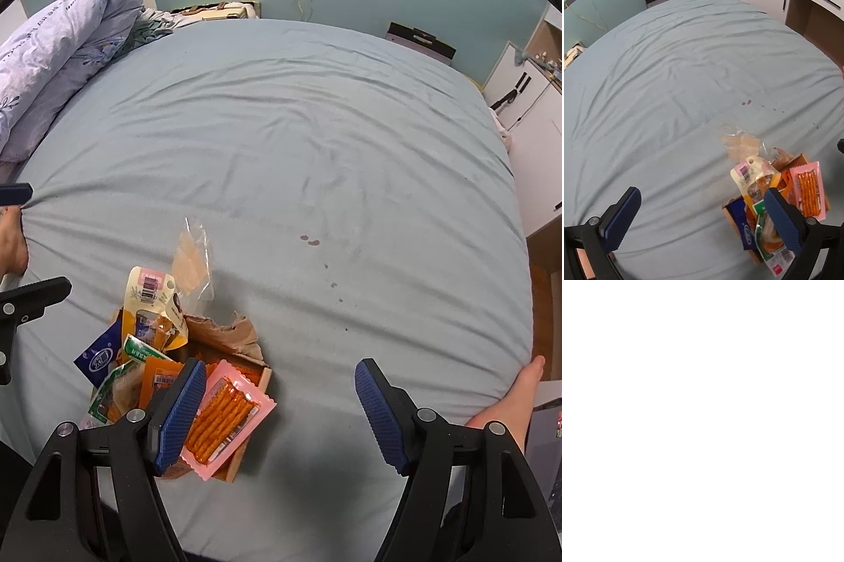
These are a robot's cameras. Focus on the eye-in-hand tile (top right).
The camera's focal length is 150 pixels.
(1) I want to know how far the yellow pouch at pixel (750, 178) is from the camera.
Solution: 199 millimeters
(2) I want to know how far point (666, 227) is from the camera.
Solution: 273 millimeters
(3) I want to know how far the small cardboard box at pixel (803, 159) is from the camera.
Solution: 226 millimeters
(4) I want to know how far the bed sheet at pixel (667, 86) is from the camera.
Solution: 390 millimeters
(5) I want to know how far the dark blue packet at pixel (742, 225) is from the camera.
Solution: 191 millimeters
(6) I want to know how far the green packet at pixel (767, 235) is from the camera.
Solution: 175 millimeters
